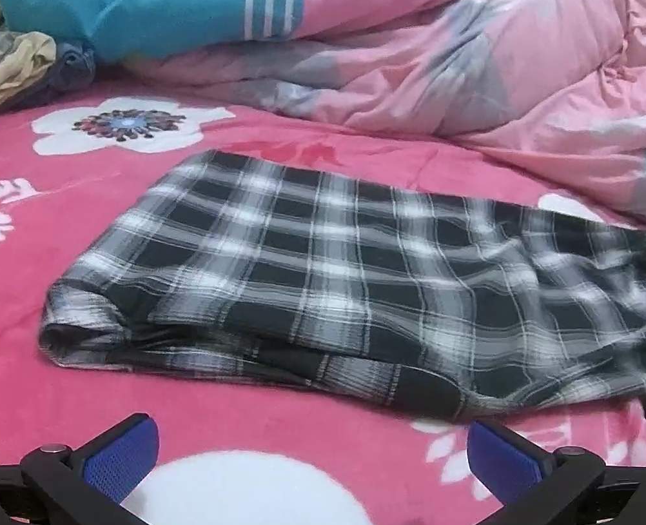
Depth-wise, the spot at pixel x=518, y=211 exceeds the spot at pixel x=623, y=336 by 16 centimeters.
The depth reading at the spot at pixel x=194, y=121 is 56 centimeters.
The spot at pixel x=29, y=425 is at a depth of 16 centimeters.
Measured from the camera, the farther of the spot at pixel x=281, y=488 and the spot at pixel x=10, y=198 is the spot at pixel x=10, y=198.
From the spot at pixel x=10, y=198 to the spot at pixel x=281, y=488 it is 31 centimeters.
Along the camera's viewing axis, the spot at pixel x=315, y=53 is 62 centimeters out.
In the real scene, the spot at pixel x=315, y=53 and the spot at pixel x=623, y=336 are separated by 53 centimeters, point to point.
